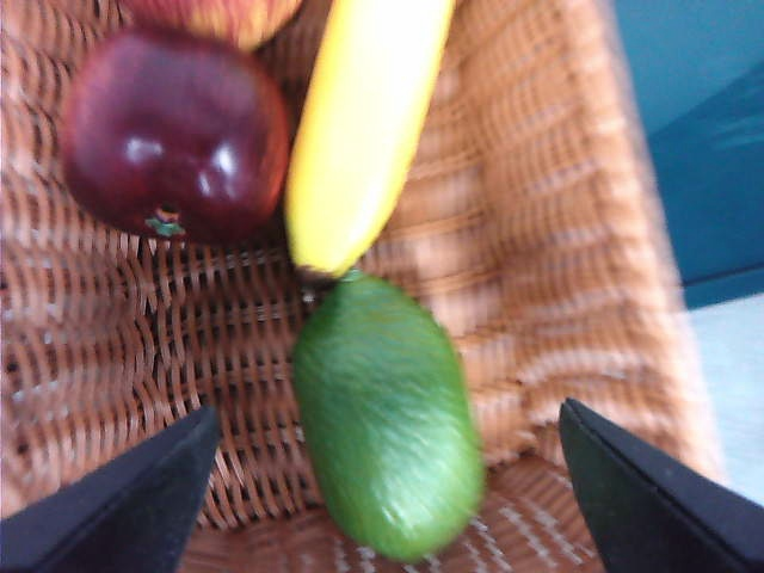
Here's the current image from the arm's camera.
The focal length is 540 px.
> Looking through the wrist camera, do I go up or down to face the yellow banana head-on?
Up
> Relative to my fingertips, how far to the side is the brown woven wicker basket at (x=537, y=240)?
Right: 5.1 cm
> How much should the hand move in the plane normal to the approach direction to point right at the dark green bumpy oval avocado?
Left: 0.1 cm / down: 1.4 cm
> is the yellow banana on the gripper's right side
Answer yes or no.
No
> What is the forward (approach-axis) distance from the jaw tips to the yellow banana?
7.1 cm
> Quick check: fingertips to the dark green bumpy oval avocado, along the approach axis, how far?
2.0 cm
